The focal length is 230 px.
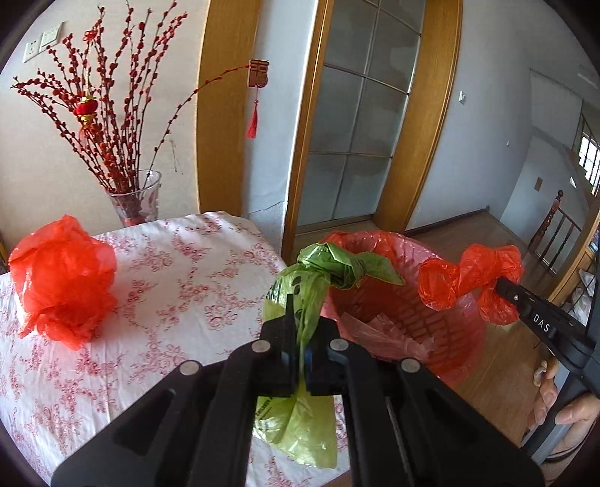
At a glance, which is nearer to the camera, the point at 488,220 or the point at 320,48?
the point at 320,48

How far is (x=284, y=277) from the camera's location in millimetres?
124

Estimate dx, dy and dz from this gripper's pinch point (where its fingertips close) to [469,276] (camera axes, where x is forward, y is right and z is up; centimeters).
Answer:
(5.0, 17.0, 0.3)

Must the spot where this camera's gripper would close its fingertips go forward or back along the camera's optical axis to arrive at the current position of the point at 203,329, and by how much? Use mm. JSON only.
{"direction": "forward", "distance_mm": 92}

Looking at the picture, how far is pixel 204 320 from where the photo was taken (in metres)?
0.230

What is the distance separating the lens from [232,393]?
55mm

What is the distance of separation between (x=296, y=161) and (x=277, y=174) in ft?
0.303

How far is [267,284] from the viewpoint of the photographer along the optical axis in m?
0.290

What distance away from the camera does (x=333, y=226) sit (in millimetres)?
1669

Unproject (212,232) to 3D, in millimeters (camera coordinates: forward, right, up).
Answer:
(338, -132, 18)

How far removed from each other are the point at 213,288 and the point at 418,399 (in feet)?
0.854

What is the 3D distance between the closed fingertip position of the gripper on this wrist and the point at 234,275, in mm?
181

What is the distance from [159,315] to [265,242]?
0.614 feet

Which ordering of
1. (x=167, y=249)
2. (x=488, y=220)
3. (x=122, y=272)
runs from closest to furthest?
(x=122, y=272) < (x=167, y=249) < (x=488, y=220)

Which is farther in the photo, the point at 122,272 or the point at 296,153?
the point at 296,153

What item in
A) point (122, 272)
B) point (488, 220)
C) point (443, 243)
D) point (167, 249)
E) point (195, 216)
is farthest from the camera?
point (488, 220)

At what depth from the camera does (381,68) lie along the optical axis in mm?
1030

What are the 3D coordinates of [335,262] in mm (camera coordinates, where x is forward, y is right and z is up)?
(126, 21, -10)

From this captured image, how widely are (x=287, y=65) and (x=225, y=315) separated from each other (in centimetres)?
77.1

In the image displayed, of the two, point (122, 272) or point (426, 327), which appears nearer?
point (122, 272)

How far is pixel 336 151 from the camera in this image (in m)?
1.299

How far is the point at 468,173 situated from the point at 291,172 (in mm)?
1949

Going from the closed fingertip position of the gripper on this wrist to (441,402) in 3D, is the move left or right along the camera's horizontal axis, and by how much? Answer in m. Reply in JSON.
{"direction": "right", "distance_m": 0.044}

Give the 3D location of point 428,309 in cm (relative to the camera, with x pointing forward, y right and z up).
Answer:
(39.1, 25.7, -12.9)

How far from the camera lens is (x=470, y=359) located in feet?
0.665

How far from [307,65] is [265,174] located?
1.462ft

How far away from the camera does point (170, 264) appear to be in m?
0.284
